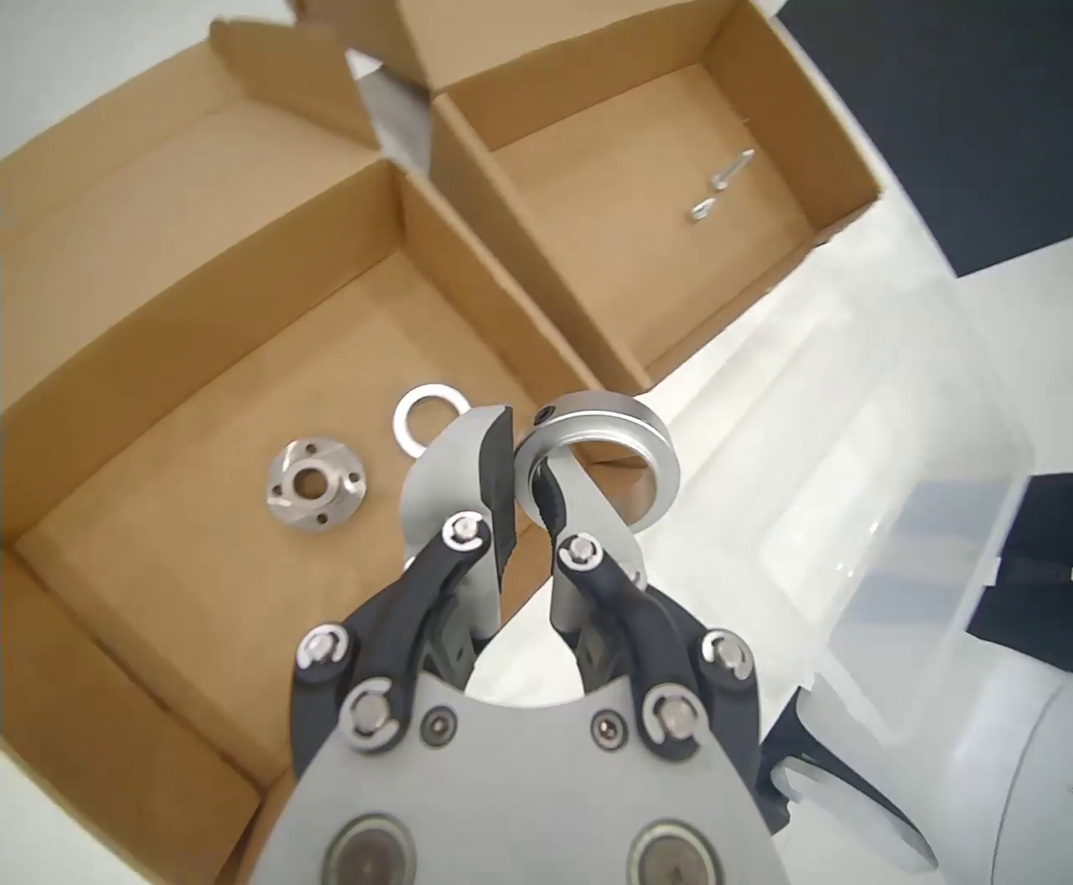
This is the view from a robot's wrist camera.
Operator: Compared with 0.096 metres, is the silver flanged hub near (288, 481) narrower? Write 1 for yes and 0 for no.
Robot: 1
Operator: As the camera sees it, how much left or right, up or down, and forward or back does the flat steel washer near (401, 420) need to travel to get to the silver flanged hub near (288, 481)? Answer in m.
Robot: 0.055 metres to the left, then 0.036 metres down, then 0.029 metres back
